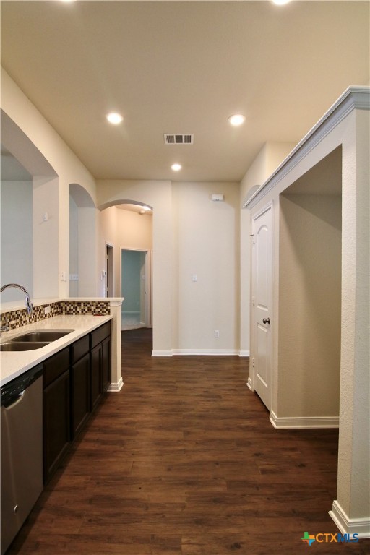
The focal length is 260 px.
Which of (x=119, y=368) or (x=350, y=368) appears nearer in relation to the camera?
(x=350, y=368)

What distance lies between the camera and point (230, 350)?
4727 millimetres

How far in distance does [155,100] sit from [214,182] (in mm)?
2377

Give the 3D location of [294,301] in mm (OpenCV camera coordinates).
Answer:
(978, 216, 2346)

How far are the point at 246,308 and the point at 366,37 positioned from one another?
3.57m

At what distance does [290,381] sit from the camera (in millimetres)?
2346

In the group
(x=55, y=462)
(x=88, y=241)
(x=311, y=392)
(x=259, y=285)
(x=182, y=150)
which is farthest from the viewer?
(x=88, y=241)

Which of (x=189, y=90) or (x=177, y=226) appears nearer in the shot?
(x=189, y=90)

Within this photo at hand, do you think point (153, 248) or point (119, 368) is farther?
point (153, 248)

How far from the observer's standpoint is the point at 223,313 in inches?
187

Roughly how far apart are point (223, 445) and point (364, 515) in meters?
0.98

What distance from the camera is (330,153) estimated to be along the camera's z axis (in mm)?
1532

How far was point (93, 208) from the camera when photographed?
4559 millimetres

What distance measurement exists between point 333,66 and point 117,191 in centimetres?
346

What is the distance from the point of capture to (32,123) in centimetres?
257

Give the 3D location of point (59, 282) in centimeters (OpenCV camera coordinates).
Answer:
(-151, 7, 316)

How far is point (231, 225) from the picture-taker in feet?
15.6

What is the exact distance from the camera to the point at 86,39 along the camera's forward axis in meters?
1.88

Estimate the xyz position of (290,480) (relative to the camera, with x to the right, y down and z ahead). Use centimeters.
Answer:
(71, 135, 175)

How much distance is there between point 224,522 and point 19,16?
334 centimetres

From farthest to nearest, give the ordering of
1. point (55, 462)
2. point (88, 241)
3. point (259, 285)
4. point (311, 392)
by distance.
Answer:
point (88, 241) → point (259, 285) → point (311, 392) → point (55, 462)

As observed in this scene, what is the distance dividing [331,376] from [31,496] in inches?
92.4

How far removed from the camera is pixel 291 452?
2039 millimetres
